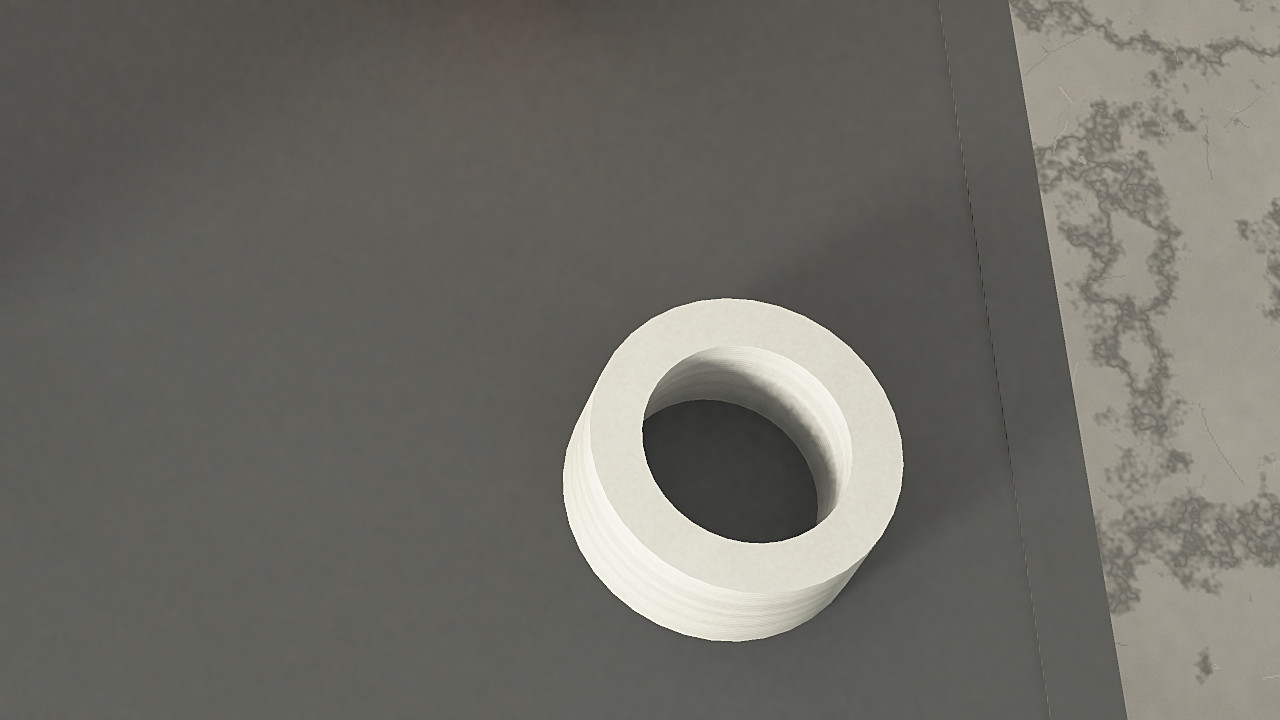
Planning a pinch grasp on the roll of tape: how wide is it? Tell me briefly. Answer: About 4.7cm.
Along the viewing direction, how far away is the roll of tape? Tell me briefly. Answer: 52.8cm from the camera.
